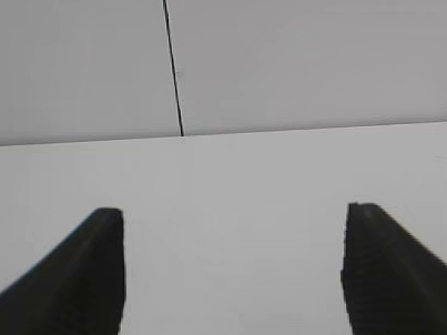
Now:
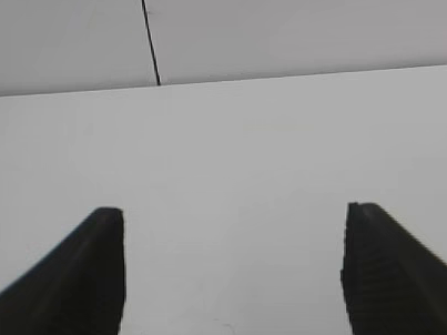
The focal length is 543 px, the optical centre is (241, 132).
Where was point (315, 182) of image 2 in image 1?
[310, 211]
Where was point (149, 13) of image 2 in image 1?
[177, 73]
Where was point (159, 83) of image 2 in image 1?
[182, 134]
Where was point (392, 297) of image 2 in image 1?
on the gripper
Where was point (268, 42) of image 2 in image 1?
[274, 101]
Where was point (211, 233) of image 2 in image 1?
[223, 248]
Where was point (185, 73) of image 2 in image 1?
[204, 125]
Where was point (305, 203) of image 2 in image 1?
[301, 227]
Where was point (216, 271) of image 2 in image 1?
[227, 275]
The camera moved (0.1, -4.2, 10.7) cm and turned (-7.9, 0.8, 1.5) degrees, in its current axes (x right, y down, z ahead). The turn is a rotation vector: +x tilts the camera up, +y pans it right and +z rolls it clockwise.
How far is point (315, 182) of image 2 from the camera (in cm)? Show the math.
In image 1: (310, 211)
Lens distortion: small
Without the rotation = (310, 211) rotated by (7.9, -0.8, -1.5) degrees = (303, 134)
Parallax in y = 134 - 182 = -48 px
Pixels from centre = 134 - 132 = 2 px
Depth = (focal length * move down - pixels from centre * move ahead) / parallax = (543 * (-4.2) - 2 * 10.7) / (-48) = (-2280.6 - 21.4) / (-48) = -2302 / (-48) = 48.0 cm
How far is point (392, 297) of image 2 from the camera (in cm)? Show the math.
In image 1: it moves with the camera, so can't triangulate
Estimated depth ≈ 9.1 cm
